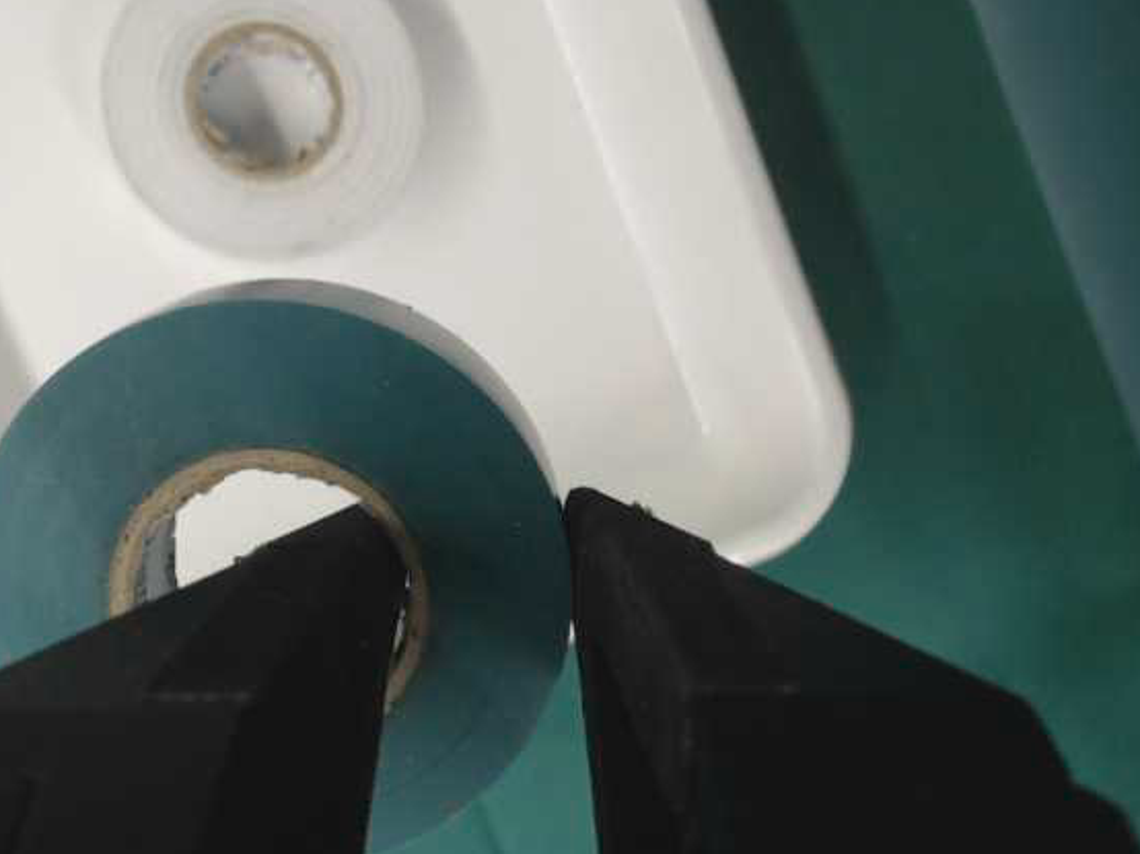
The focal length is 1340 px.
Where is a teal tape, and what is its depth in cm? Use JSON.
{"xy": [241, 369], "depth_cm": 13.7}
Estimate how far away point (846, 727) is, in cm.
8.4
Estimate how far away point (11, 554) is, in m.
0.145
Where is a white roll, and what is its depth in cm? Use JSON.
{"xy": [264, 95], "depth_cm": 32.8}
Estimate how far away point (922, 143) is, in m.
0.365
